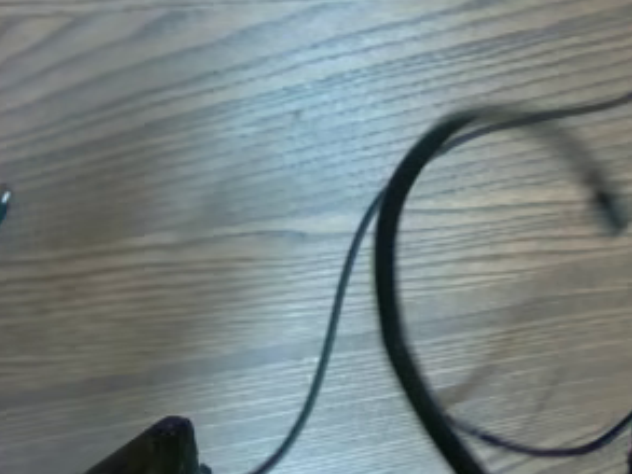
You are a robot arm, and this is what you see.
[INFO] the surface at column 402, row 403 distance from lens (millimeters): 430
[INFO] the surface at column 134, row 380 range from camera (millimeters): 409
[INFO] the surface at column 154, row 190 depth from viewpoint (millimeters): 399
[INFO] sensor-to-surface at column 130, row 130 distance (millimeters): 395
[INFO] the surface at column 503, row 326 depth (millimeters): 433
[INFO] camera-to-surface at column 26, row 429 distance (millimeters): 405
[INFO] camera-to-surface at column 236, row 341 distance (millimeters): 413
